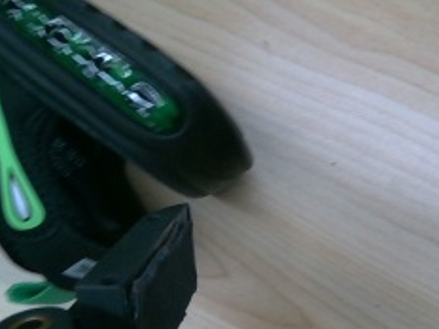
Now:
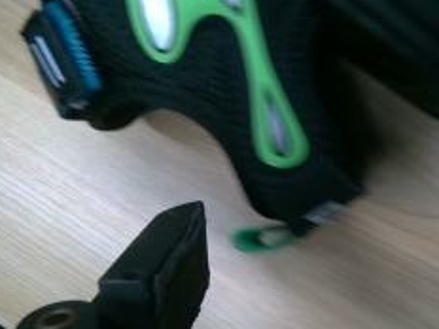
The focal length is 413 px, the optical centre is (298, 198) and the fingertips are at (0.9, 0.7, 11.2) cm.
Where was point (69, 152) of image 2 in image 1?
out of view
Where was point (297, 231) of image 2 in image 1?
[63, 285]
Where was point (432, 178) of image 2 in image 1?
[209, 245]
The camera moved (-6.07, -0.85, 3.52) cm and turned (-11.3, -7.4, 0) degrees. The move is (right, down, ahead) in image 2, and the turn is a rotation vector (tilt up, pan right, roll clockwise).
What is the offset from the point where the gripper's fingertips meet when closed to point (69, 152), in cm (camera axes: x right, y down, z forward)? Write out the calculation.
Same point in image 1: out of view, so can't triangulate
Depth ≈ 15.4 cm
Right of the camera = (x − centre x) × depth / focal length = (69 − 298) × 15.4 / 413 = -8.5 cm
Down from the camera = (y − centre y) × depth / focal length = (152 − 198) × 15.4 / 413 = -1.7 cm
From the fingertips = (right, down, depth) − fingertips = (-8.5, -1.7, 15.4) − (0.9, 0.7, 11.2) = (-9.4, -2.4, 4.2) cm
Is that point where the fingertips would close? no
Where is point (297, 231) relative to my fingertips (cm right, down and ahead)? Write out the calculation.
Same point in image 1: (63, 285)
Lens distortion: small
With the camera's turn undone = (63, 285) rotated by (11.3, 7.4, 0) degrees = (133, 200)
Disparity in x = 133 − 297 = -164 px
Pixels from centre = 133 − 298 = -165 px
Depth = (focal length × move right − pixels from centre × move ahead) / disparity = (413 × (-6.07) − (-165) × 3.52) / (-164) = (-2506.91 − (-580.8)) / (-164) = -1926.11 / (-164) = 11.7 cm
Right of the camera = (x − centre x) × depth / focal length = (297 − 298) × 11.7 / 413 = 0.0 cm
Down from the camera = (y − centre y) × depth / focal length = (231 − 198) × 11.7 / 413 = 0.9 cm
From the fingertips = (right, down, depth) − fingertips = (0.0, 0.9, 11.7) − (0.9, 0.7, 11.2) = (-0.9, 0.2, 0.5) cm
Is that point where the fingertips would close? yes
